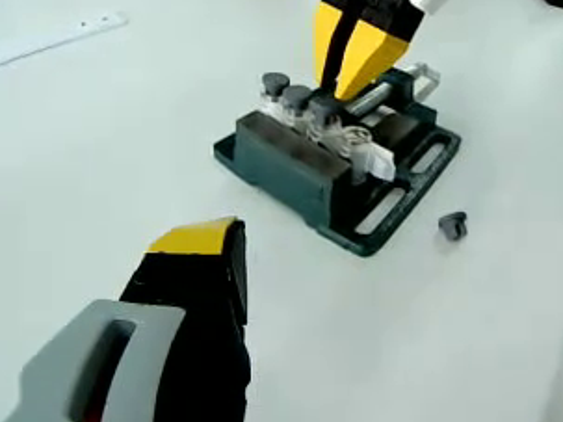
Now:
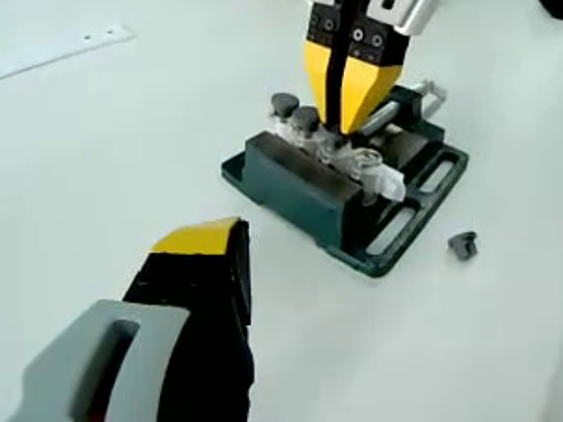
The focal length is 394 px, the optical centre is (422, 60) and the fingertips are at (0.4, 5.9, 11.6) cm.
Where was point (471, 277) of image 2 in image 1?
[463, 259]
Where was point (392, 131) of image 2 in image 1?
[384, 112]
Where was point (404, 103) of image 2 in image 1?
[396, 85]
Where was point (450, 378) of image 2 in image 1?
[440, 361]
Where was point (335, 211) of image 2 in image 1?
[324, 189]
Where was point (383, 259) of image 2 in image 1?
[373, 238]
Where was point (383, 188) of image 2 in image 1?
[373, 167]
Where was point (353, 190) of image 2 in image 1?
[342, 168]
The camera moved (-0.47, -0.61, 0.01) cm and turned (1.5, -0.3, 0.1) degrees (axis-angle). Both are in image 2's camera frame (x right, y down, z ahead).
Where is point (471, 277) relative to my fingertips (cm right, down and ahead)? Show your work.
In image 1: (463, 259)
Lens distortion: too large to triangulate
Depth ≈ 21.4 cm
Right of the camera ≈ 3.0 cm
Down from the camera ≈ 13.3 cm
Offset = (right, down, depth) - fingertips = (3.0, 13.3, 21.4) - (0.4, 5.9, 11.6) = (2.6, 7.4, 9.8) cm
Between the fingers? no
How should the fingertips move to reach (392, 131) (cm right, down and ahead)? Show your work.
In image 1: (384, 112)
Lens distortion: small
Without the rotation = (384, 112) rotated by (-1.5, 0.3, -0.1) degrees = (386, 123)
Shift in y = 123 - 131 = -8 px, too small to triangulate
Depth ≈ 31.4 cm
Right of the camera = (x - centre x) · depth / focal length = (392 - 422) · 31.4 / 394 = -2.4 cm
Down from the camera = (y - centre y) · depth / focal length = (131 - 60) · 31.4 / 394 = 5.7 cm
Offset = (right, down, depth) - fingertips = (-2.4, 5.7, 31.4) - (0.4, 5.9, 11.6) = (-2.8, -0.2, 19.8) cm
Between the fingers? no
